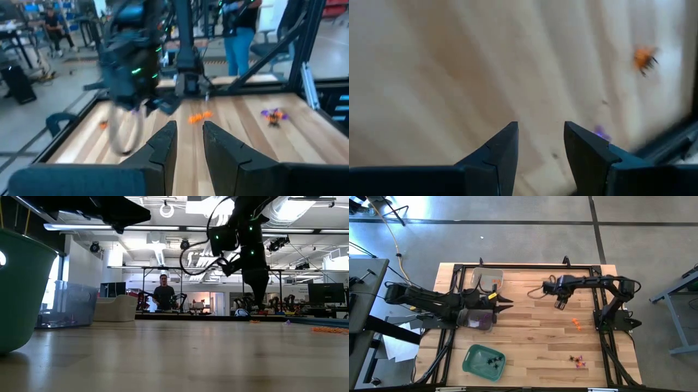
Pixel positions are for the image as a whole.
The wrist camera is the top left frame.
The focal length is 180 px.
Checking alignment with the orange trinkets at [201, 115]: does the arm go left or right?
right
How far forward, along the gripper's axis, is the orange trinkets at [201, 115] from the tips of the jaws?
40.2 cm
